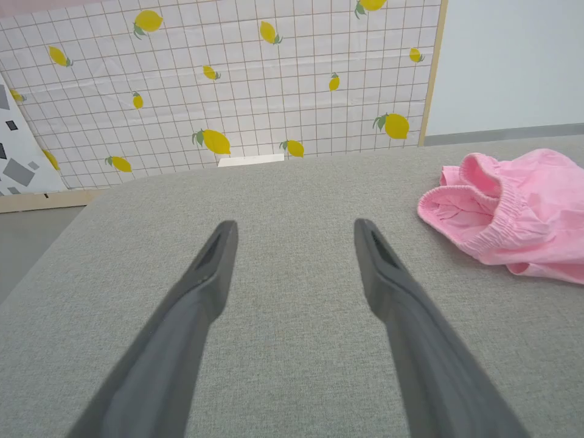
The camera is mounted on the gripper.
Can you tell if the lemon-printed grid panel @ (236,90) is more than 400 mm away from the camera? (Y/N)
Y

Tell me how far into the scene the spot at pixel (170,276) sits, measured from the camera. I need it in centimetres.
28.8 cm

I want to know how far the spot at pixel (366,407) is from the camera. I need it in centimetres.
19.4 cm

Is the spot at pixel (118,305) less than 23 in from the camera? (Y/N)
Y

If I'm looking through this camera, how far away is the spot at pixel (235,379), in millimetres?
212 mm

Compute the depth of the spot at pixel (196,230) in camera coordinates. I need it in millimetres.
339 mm

